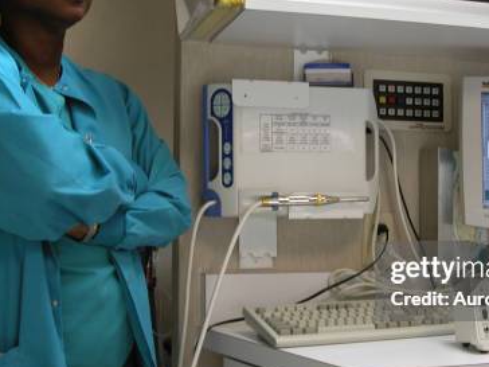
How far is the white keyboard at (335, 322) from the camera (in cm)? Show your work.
Edges: (253, 329), (451, 312)
Physical span ~ 36.0 cm
Span in the image = sqrt((451 - 253)**2 + (329 - 312)**2) = 199 px
Focal length ~ 750 px
Distance from the camera = focal length * physical span / span in the image = 750 * 36.0 / 199 = 135.7 cm
